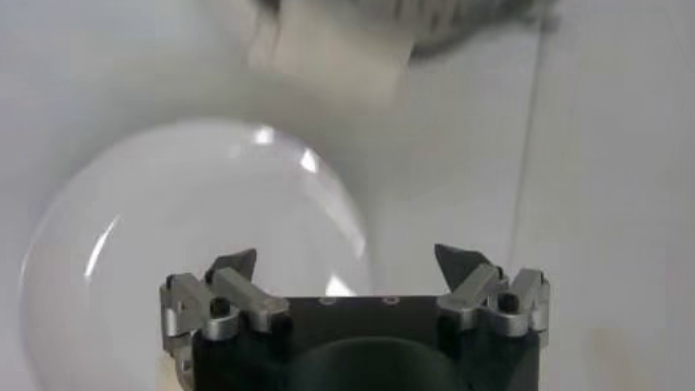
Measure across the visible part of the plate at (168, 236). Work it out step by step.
Physical size ≈ 29.9 cm
Edge pixels: (21, 325), (335, 174)
Size in pixels = √((335 - 21)² + (325 - 174)²) = 348 px
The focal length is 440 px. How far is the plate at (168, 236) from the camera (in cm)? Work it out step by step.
Distance from the camera = focal length · physical size / size in pixels = 440 · 29.9 / 348 = 37.8 cm
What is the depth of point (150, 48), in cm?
40.5
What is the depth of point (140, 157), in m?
0.383
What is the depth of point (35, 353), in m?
0.366
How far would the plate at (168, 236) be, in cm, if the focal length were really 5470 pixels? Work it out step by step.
Distance from the camera = focal length · physical size / size in pixels = 5470 · 29.9 / 348 = 470.0 cm
